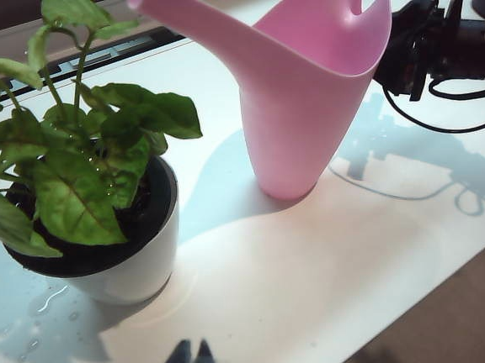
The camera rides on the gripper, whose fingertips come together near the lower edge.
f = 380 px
what move, relative to the hand itself, reaches the watering can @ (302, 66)
Report lengths in mm. Format: JSON Use signs: + is right and down and forward.
Answer: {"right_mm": 57, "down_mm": -33, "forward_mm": 218}
Estimate the camera's range to the plant. Report lengths in mm. Format: JSON
Answer: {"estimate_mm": 214}
Left or right: where is the plant relative to the jaws? Format: JSON
Answer: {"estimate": "left"}
